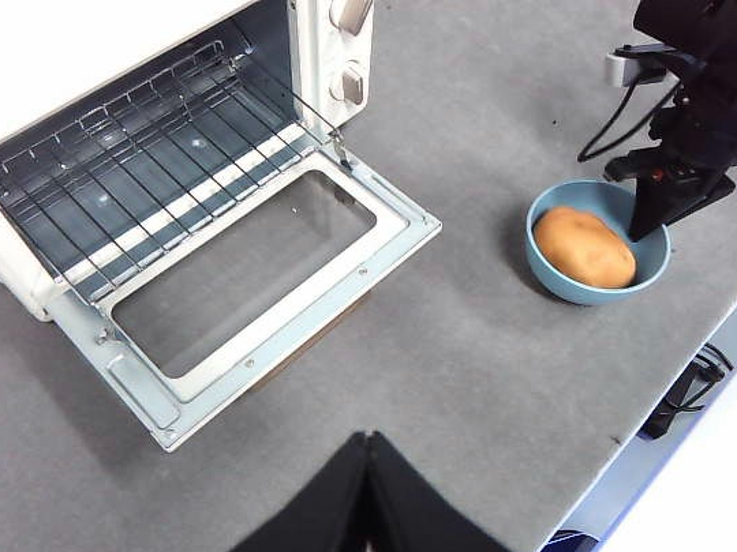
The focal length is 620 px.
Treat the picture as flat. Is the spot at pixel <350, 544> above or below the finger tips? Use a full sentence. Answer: The spot at pixel <350, 544> appears below the finger tips in the picture.
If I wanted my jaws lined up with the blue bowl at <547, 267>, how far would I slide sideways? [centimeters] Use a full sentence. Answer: The horizontal offset in the image from the tool tip to the blue bowl at <547, 267> is 15.0 centimeters right.
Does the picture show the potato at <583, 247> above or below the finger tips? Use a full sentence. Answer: In the picture, the potato at <583, 247> is above the finger tips.
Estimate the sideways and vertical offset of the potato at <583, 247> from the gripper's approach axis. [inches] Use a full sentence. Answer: To center the potato at <583, 247> on the tool axis, the gripper moves 7.1 inches right and 1.9 inches down.
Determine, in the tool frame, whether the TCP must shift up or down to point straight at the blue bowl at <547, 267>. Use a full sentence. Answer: In the tool frame, pointing straight at the blue bowl at <547, 267> requires the gripper to move down.
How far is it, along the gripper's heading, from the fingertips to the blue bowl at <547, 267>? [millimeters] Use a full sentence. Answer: Projected onto the approach axis, the distance from the fingertips to the blue bowl at <547, 267> comes to 398 millimeters.
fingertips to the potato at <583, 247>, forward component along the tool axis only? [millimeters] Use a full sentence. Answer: The approach-axis offset between the TCP and the potato at <583, 247> is 406 millimeters.
